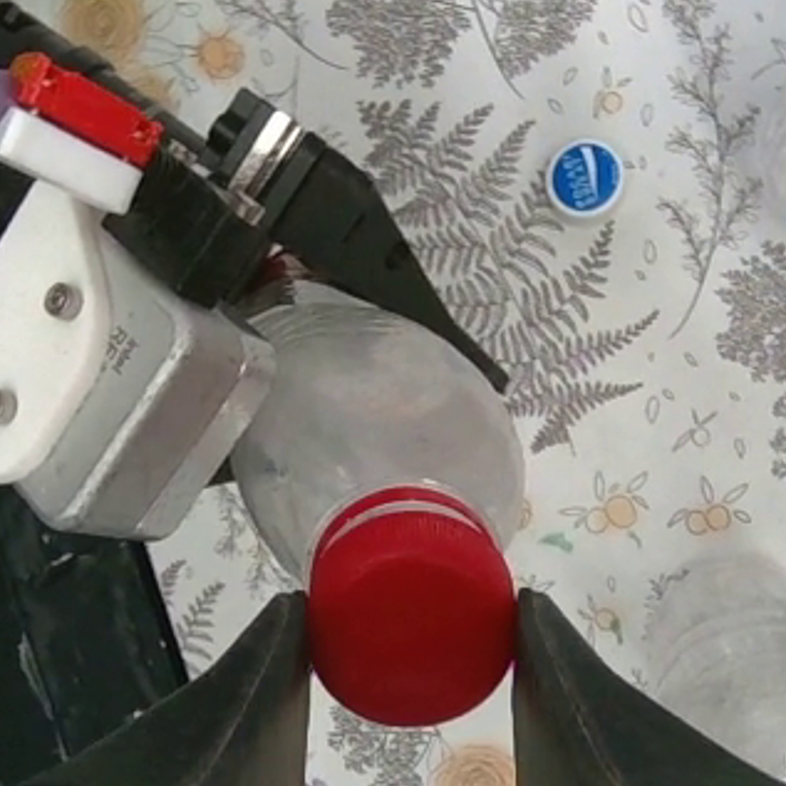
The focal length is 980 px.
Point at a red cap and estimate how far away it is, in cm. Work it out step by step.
Position in the image: (412, 606)
Endpoints: (411, 487), (411, 727)
Span in pixels = 727 − 487 = 240 px
Real span ≈ 3.7 cm
Distance from the camera = focal length × real span ÷ span in pixels = 980 × 3.7 ÷ 240 = 15.1 cm
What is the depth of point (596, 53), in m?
0.369
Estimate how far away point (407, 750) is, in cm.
40.4
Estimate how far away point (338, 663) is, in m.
0.142
